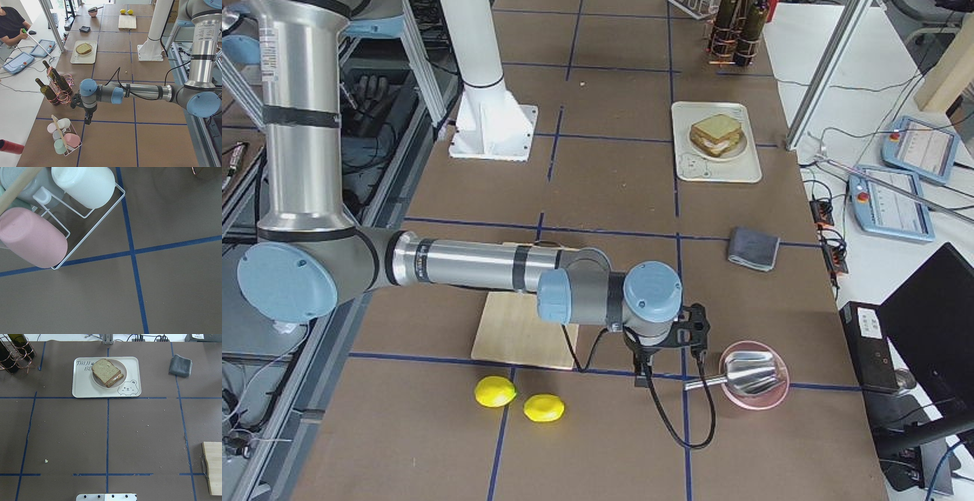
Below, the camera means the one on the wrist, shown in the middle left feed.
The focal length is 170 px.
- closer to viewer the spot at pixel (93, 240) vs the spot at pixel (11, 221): spot at pixel (11, 221)
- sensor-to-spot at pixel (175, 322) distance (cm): 35.8
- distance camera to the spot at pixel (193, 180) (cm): 37.9
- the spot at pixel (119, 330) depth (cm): 36.3
